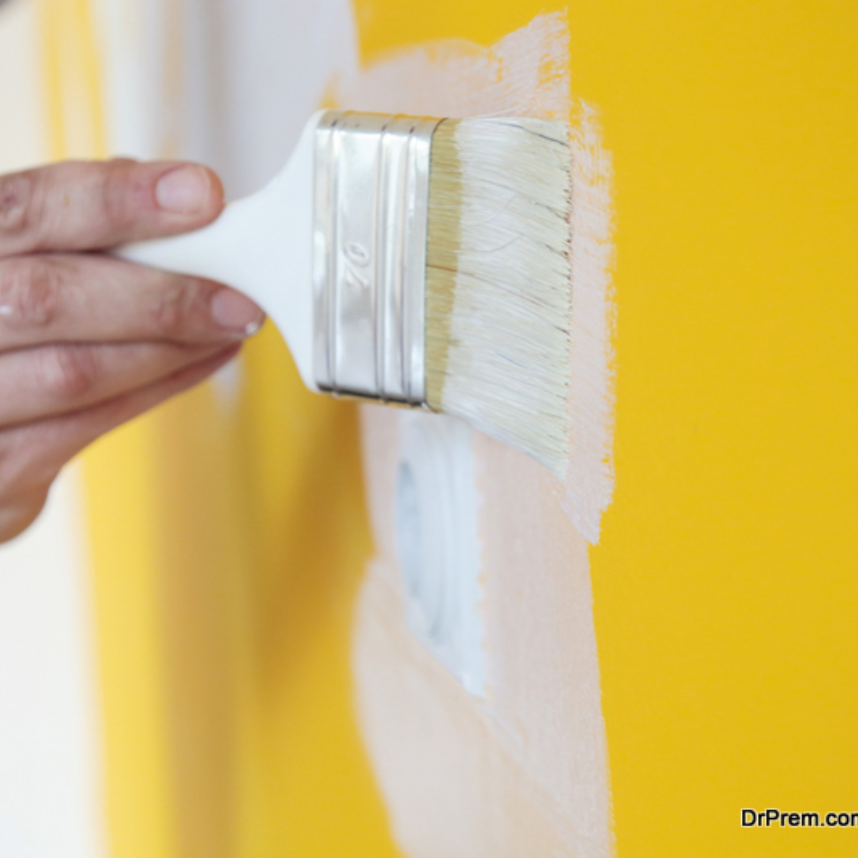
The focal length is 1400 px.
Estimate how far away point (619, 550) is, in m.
0.30
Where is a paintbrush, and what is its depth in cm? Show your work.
Location: (412, 265)
Endpoints: (126, 246), (569, 326)
Apparent size = sqrt((569 - 126)^2 + (326 - 246)^2) = 450 px
Actual size: about 11.3 cm
Depth = focal length * actual size / apparent size = 1400 * 11.3 / 450 = 35.2 cm
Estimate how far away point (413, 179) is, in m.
0.34
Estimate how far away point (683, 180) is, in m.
0.29
